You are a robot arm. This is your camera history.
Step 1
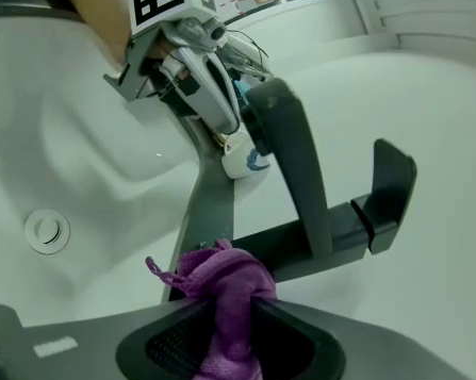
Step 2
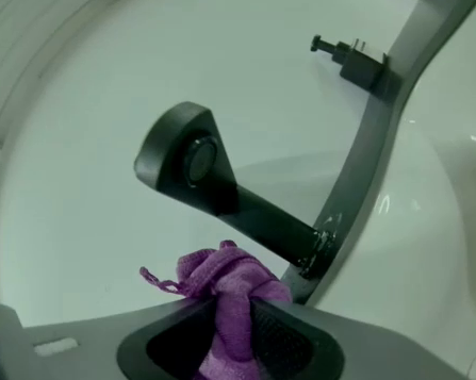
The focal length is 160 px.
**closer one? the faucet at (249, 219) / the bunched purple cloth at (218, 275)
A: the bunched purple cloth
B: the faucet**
A: the bunched purple cloth

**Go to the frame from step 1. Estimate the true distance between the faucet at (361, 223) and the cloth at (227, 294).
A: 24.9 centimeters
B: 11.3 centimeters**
B: 11.3 centimeters

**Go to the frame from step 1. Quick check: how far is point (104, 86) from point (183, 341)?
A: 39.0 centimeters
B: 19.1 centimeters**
A: 39.0 centimeters

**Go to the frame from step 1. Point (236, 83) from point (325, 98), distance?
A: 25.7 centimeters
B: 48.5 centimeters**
B: 48.5 centimeters

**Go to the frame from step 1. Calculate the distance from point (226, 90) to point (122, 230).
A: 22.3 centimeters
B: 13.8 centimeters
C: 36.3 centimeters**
A: 22.3 centimeters

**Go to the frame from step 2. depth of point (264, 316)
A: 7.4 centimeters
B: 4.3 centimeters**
A: 7.4 centimeters

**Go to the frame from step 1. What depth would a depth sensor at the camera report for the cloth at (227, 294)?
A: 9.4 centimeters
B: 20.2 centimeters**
A: 9.4 centimeters

